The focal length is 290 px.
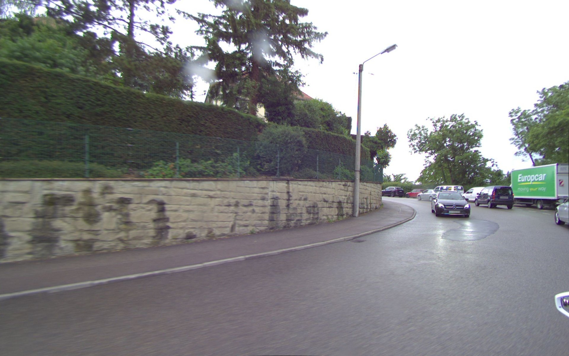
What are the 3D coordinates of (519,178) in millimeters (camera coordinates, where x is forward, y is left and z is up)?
(25859, -20670, 124)

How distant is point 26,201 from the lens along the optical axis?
640 cm

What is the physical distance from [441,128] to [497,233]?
3874cm

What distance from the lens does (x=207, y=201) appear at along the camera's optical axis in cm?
895

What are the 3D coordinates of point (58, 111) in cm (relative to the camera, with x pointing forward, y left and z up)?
(723, 566, 164)

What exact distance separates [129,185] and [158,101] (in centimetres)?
264

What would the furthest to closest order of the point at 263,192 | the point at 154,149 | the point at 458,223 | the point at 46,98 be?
the point at 458,223 → the point at 263,192 → the point at 154,149 → the point at 46,98

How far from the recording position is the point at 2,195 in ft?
20.4

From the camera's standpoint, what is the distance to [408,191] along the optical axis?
1862 inches

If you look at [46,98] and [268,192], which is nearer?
[46,98]

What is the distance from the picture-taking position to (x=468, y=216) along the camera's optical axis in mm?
16507

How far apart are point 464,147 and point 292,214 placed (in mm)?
43868

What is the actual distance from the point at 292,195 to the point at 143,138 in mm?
5690

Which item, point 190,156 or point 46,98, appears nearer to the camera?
point 46,98

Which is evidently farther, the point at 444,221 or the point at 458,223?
the point at 444,221

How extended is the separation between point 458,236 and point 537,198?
66.9 ft

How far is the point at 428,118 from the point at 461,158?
8676 mm

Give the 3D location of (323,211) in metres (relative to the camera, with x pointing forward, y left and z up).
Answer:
(13.15, -1.68, -1.36)

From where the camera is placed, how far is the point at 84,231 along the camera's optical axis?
6.92m

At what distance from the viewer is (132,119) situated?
8228mm

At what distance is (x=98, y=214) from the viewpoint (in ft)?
23.5

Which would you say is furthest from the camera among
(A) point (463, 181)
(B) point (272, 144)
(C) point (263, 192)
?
(A) point (463, 181)

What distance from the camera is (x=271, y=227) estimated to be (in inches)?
423
